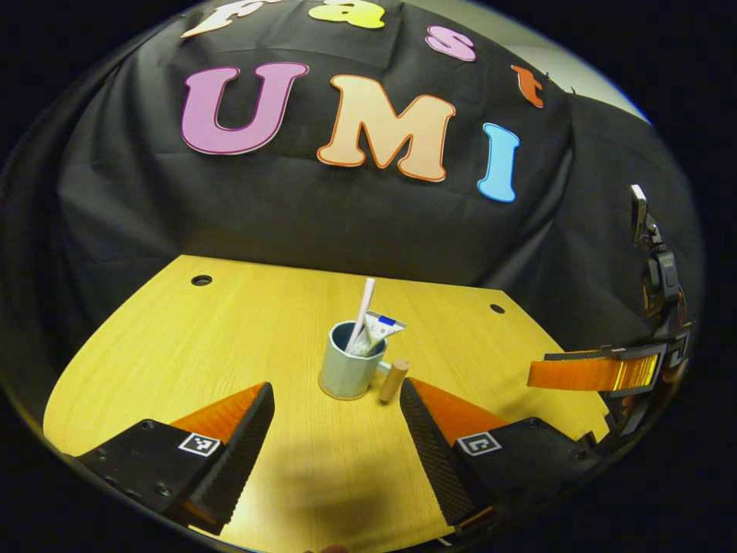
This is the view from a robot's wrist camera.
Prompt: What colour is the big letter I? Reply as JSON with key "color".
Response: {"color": "blue"}

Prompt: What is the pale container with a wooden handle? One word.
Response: Mug

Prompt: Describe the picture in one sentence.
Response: A gripper with orange and black fingers faces a pale mug holding a tube and a thin stick-like item on a yellow wooden table, with colourful letters on a black cloth behind.

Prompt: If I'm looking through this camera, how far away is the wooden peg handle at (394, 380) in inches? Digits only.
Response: 11.4

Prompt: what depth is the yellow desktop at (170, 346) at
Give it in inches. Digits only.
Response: 11.5

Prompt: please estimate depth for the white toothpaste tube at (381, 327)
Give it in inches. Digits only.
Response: 10.0

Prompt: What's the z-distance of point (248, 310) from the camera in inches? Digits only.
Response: 17.5

